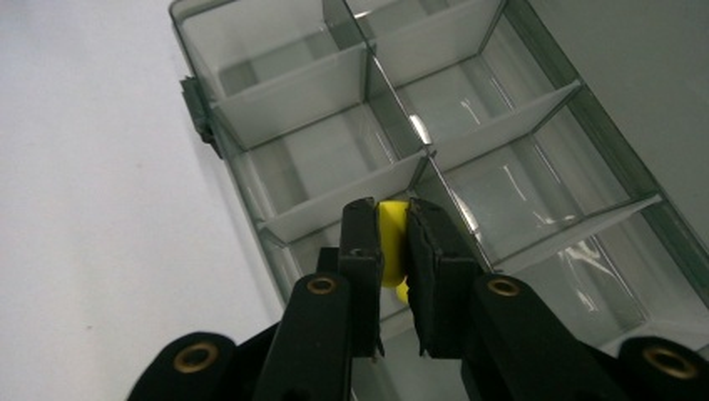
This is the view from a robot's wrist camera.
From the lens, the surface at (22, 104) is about 17.8 cm away.
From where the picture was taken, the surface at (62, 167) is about 17.0 cm away.
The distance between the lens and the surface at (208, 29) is 15.4 cm.
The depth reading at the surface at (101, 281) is 15.7 cm.
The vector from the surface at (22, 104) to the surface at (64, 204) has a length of 6.0 cm.
